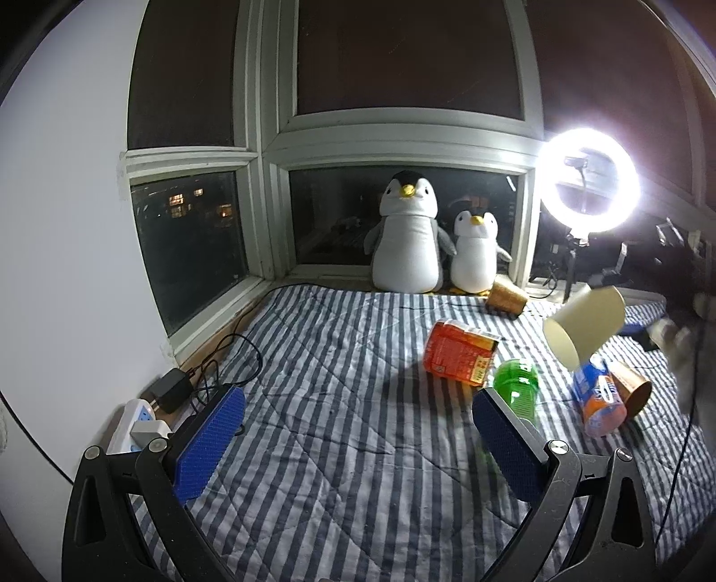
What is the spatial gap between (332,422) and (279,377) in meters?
0.125

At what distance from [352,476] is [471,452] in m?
0.141

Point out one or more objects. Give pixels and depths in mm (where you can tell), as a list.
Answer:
- striped blanket [336, 425]: 323 mm
- ring light [591, 179]
- power strip [127, 427]
- green bottle [517, 390]: 283 mm
- blue-orange can [600, 401]
- orange-red package [461, 352]: 350 mm

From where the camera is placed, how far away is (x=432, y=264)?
62.5 cm

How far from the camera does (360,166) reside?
0.673 m

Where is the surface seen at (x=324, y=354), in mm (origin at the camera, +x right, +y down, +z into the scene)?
(-60, 82, 456)

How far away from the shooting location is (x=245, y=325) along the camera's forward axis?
557 mm

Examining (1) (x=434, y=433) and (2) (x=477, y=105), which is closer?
(1) (x=434, y=433)

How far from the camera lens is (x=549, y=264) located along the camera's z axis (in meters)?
0.651

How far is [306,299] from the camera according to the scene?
2.085 feet

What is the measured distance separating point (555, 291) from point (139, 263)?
3.153 ft

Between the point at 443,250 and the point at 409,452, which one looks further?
the point at 443,250

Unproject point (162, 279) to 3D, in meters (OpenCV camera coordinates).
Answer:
(-0.397, -0.052, 0.449)

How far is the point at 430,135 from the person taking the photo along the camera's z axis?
0.554 m

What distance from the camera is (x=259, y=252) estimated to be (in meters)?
0.744

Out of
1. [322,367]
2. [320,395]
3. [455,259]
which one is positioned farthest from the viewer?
[455,259]

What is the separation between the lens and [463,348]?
349 mm

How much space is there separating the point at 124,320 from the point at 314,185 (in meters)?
0.599
